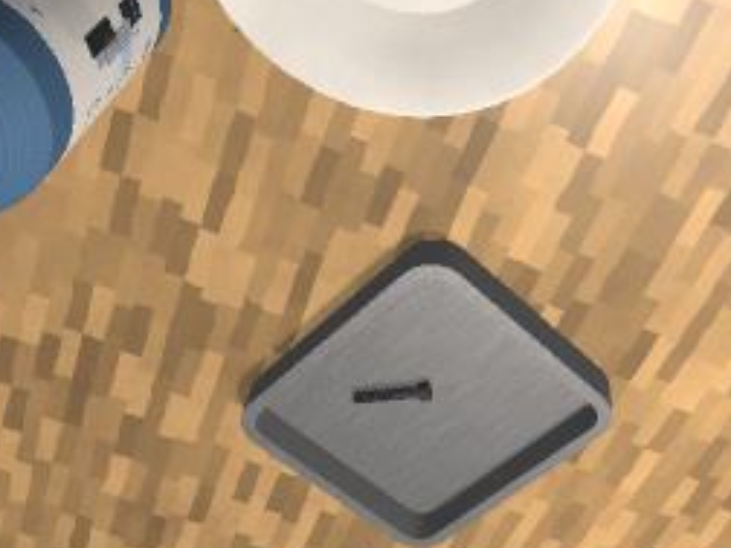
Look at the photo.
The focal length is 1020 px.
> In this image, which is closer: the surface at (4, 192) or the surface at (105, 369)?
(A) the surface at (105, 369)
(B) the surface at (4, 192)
(B)
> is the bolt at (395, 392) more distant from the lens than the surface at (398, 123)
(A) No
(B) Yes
(B)
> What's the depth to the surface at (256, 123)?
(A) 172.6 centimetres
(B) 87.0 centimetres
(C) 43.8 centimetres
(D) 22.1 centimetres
(C)
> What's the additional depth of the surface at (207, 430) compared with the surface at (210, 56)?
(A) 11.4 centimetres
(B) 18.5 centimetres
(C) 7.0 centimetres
(A)
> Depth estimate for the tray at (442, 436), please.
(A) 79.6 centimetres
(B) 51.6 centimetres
(B)
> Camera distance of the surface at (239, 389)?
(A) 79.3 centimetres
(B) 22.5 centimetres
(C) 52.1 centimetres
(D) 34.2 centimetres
(C)
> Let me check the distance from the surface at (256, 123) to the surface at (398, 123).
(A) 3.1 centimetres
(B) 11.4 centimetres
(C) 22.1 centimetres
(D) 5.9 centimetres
(D)
